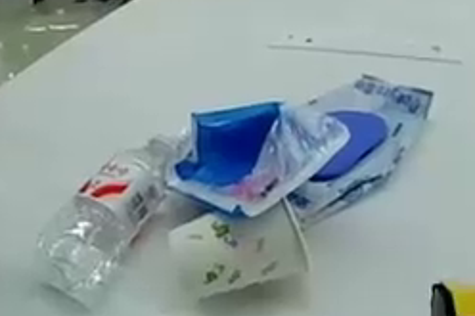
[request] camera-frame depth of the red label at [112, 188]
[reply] 30.8 cm
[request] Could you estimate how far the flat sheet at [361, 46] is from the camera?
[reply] 54.6 cm
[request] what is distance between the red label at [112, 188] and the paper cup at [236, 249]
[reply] 11.6 cm
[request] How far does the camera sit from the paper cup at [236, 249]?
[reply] 24.0 cm
